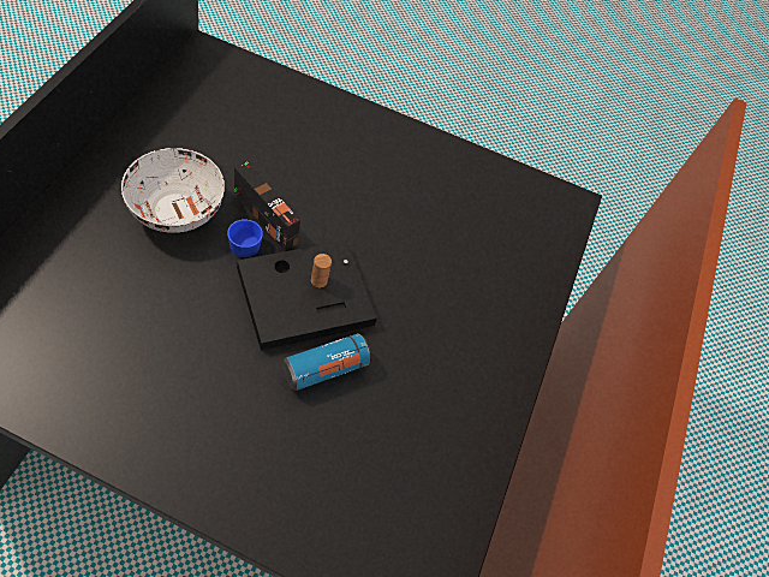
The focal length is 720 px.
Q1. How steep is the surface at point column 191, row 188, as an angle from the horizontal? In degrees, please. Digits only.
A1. 35

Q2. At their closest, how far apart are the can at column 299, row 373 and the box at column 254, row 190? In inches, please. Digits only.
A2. 8.3

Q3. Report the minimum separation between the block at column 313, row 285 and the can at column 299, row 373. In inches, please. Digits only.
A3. 0.9

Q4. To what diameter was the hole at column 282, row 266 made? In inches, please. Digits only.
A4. 1.0

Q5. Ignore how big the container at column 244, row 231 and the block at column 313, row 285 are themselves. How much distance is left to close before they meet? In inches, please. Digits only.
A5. 0.6

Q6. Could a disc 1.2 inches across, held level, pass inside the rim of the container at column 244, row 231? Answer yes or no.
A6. Yes.

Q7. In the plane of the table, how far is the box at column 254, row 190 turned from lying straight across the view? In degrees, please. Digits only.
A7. 49

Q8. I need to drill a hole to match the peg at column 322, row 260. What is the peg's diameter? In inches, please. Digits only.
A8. 1.1

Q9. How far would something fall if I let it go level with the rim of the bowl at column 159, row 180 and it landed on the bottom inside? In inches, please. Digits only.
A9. 2.6

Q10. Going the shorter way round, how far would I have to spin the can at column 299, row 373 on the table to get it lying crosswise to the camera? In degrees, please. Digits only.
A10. 26

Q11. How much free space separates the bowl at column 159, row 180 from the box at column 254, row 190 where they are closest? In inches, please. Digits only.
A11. 1.0

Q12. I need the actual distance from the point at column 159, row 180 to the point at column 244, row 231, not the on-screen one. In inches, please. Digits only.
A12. 7.3

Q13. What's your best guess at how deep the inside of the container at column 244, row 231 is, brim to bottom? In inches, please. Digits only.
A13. 1.3

